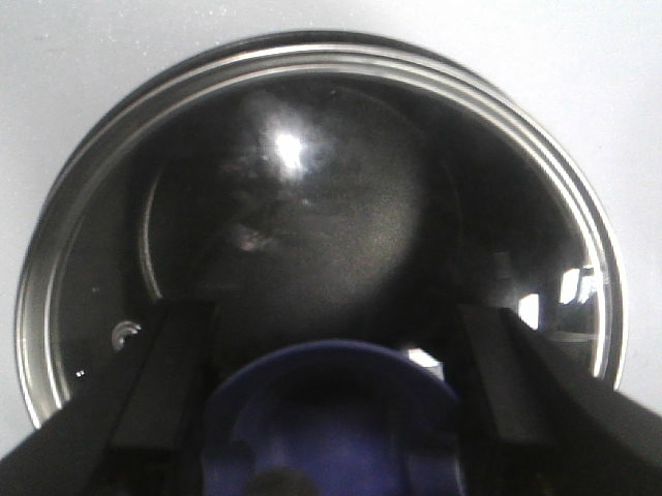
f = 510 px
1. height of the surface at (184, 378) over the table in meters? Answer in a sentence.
Its height is 0.146 meters.
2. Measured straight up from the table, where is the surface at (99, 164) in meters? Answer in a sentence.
Its height is 0.075 meters.
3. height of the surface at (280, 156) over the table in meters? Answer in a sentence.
It's 0.024 meters up.
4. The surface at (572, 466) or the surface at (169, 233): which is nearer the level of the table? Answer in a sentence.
It's the surface at (169, 233).
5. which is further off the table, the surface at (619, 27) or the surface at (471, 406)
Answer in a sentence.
The surface at (471, 406) is higher.
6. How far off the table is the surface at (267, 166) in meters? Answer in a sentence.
Its height is 0.023 meters.
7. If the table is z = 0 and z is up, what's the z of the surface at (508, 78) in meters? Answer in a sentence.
It's 0.000 meters up.
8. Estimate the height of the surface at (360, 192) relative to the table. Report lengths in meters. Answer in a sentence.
It's 0.015 meters up.
